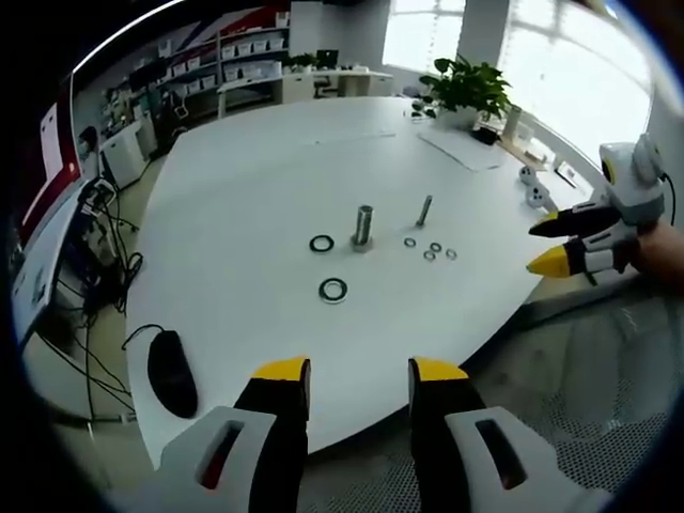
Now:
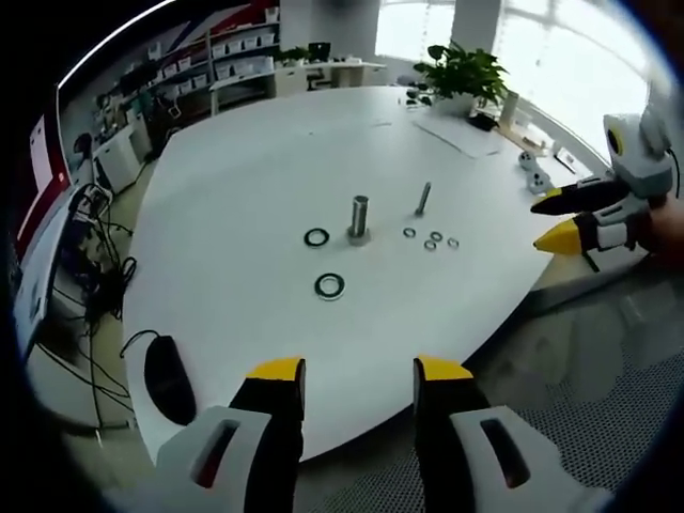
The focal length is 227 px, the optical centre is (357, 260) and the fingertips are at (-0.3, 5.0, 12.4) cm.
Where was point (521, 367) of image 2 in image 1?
[515, 378]
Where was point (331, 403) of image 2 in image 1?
[333, 401]
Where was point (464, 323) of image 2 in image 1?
[459, 330]
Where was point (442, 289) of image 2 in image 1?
[440, 297]
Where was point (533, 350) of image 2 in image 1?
[528, 362]
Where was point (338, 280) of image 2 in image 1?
[341, 285]
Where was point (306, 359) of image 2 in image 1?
[310, 359]
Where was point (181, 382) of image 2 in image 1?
[184, 377]
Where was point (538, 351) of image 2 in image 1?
[532, 363]
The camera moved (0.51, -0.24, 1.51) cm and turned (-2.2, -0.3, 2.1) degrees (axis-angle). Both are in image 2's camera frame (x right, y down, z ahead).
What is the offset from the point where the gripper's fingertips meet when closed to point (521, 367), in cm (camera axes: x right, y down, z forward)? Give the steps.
Match in image 1: (515, 378)
Lens distortion: too large to triangulate
Depth by eye ~ 19.9 cm
Right of the camera ~ 19.8 cm
Down from the camera ~ 12.9 cm
Offset = (right, down, depth) - fingertips = (19.8, 12.9, 19.9) - (-0.3, 5.0, 12.4) = (20.1, 7.9, 7.5) cm
Between the fingers? no
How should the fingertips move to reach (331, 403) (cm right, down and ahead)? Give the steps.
Match in image 1: (333, 401)
Lens distortion: large, but it has little effect on this depth
Corrected for the turn = (333, 401) rotated by (2.2, 0.3, -2.1) degrees = (340, 390)
Parallax in y = 390 - 403 = -13 px
Pixels from centre = 390 - 260 = 130 px
Depth = (focal length * move down - pixels from centre * move ahead) / parallax = (227 * (-0.24) - 130 * 1.51) / (-13) = (-54.48 - 196.3) / (-13) = -250.78 / (-13) = 19.3 cm
Right of the camera ~ -2.5 cm
Down from the camera ~ 14.3 cm
Offset = (right, down, depth) - fingertips = (-2.5, 14.3, 19.3) - (-0.3, 5.0, 12.4) = (-2.2, 9.3, 6.9) cm
Between the fingers? no
